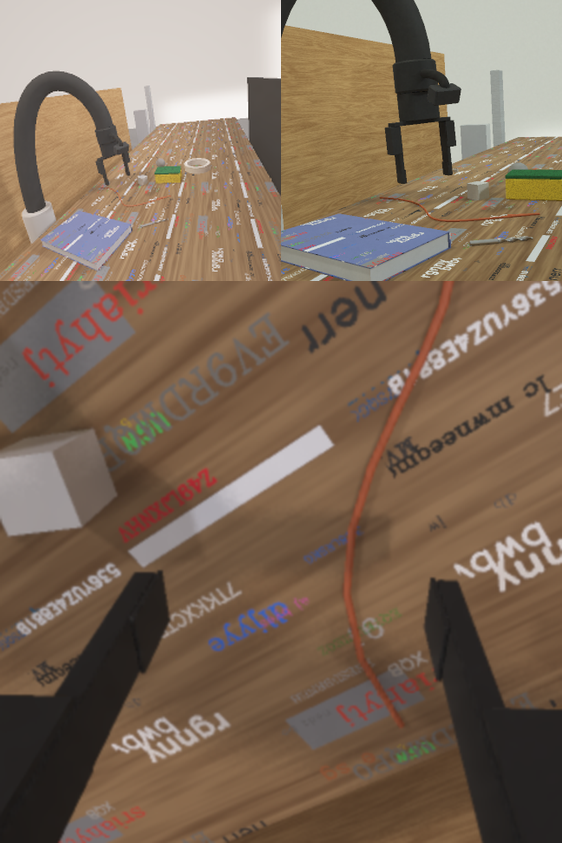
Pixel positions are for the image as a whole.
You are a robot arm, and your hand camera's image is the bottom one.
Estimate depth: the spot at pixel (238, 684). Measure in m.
Around 0.231m
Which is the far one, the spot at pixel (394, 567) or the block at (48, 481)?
The spot at pixel (394, 567)
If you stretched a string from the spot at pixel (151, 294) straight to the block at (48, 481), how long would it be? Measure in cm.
Around 6.7cm
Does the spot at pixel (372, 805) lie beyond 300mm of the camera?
Yes
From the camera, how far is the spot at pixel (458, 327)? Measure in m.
Around 0.140m
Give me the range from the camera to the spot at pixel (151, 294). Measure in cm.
Around 14.9cm
